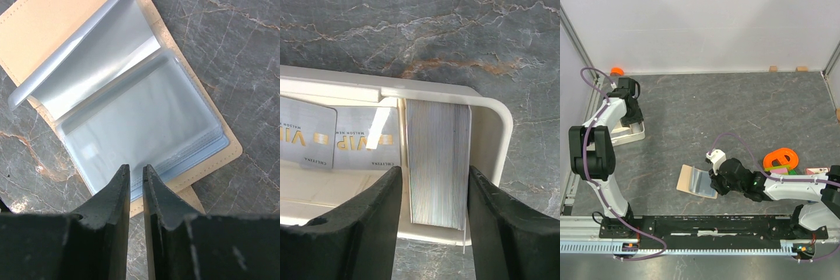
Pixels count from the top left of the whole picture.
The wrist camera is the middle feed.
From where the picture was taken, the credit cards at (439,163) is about 0.137 m away.
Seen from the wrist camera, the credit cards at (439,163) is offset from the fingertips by 0.003 m to the right.
